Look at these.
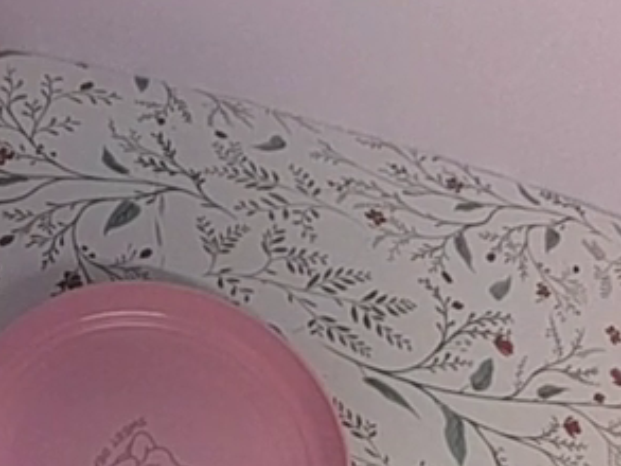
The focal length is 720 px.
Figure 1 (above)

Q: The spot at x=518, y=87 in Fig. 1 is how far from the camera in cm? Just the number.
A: 53.6
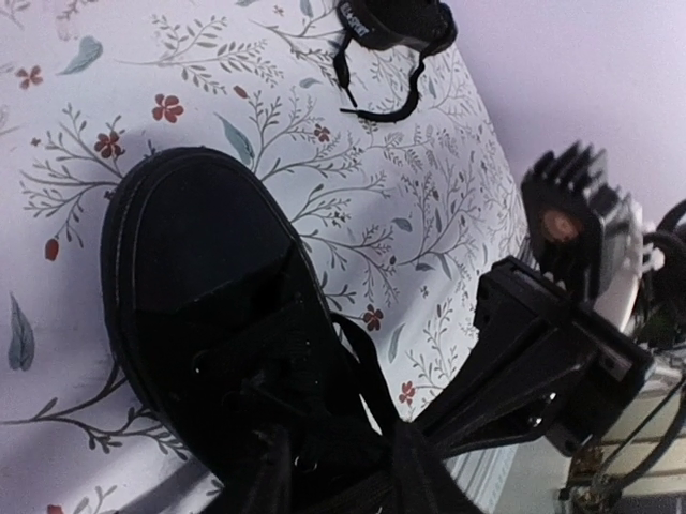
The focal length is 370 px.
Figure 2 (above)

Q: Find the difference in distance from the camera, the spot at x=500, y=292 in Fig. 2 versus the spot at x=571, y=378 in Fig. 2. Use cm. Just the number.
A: 4.1
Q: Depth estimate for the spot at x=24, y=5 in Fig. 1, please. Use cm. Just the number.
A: 47.4
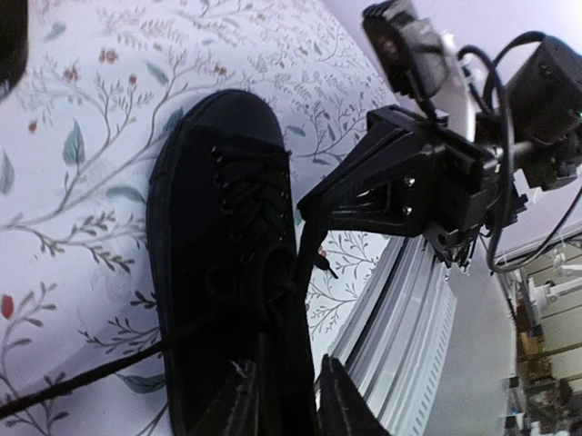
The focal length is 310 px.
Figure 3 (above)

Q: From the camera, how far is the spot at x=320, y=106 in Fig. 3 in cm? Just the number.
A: 35.1
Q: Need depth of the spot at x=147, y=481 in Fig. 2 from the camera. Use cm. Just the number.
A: 11.1
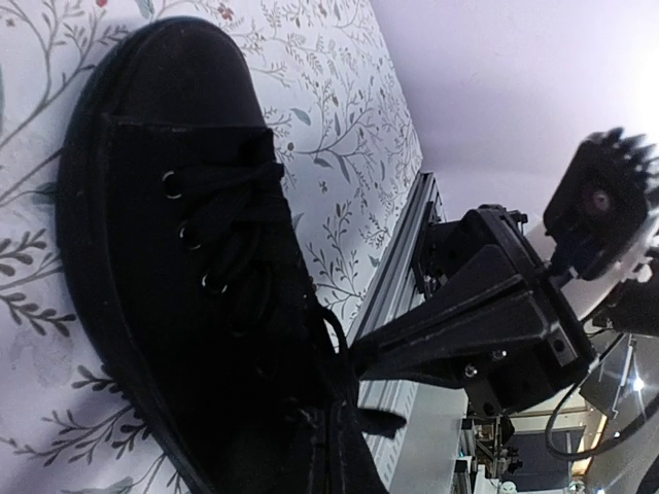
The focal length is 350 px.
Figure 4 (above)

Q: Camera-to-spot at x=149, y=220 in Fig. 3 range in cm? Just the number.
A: 16.4
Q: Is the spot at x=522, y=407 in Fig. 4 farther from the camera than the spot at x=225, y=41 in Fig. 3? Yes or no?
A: no
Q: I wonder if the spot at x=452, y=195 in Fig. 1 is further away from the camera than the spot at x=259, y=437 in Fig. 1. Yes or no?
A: yes
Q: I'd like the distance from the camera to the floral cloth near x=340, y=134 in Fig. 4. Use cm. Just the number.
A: 30.2
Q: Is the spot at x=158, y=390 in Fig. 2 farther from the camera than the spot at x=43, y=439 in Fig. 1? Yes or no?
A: no
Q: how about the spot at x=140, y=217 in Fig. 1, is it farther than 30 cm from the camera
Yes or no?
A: yes
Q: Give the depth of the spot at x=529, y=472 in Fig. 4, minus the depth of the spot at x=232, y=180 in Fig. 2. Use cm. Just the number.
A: 241.3
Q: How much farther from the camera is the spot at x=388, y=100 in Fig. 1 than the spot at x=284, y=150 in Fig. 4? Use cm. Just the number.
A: 32.8
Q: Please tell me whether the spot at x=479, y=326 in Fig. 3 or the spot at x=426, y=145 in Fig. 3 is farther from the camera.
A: spot at x=479, y=326 in Fig. 3
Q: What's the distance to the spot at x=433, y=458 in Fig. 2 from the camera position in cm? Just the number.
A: 7.1
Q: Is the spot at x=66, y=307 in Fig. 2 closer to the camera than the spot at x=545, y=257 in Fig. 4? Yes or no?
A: yes
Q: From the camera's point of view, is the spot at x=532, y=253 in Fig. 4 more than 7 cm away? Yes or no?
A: yes
